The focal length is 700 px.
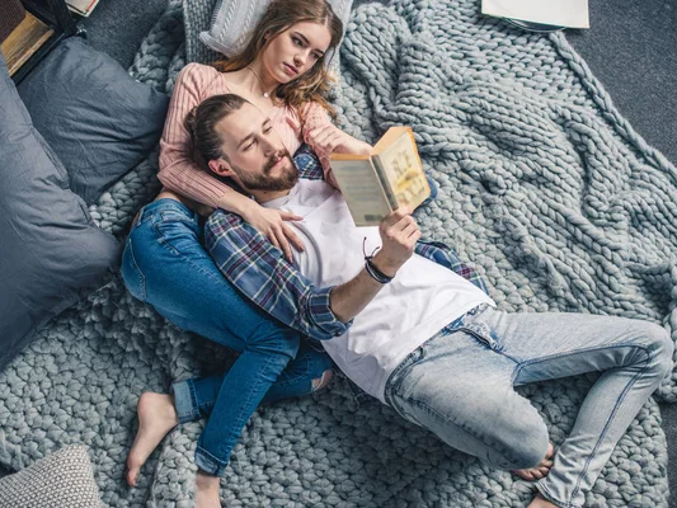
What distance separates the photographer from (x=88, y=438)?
1826 mm

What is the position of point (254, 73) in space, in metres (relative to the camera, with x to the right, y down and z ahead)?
(-0.24, -0.51, 1.99)

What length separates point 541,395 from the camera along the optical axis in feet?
6.05

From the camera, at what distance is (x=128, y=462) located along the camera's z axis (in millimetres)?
1761

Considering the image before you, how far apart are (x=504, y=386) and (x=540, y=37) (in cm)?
114

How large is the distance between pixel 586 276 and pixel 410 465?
689 mm

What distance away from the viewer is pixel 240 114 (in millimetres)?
1742

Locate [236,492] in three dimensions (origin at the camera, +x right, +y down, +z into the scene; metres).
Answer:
(-0.26, 0.60, 1.78)

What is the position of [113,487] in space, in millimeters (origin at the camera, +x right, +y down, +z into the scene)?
(-567, 588, 1785)

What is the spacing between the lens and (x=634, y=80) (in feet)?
7.13

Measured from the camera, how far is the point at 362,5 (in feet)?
7.08

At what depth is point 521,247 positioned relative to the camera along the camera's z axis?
1921 millimetres

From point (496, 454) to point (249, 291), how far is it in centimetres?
69

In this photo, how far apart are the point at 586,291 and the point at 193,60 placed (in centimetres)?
129

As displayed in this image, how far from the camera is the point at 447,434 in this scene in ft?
5.37

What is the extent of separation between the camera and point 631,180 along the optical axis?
6.49ft

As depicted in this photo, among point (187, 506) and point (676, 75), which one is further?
point (676, 75)

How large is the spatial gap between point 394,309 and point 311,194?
1.28 ft

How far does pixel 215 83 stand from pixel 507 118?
82cm

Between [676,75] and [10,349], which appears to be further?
[676,75]

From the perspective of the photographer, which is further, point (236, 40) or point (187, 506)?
point (236, 40)
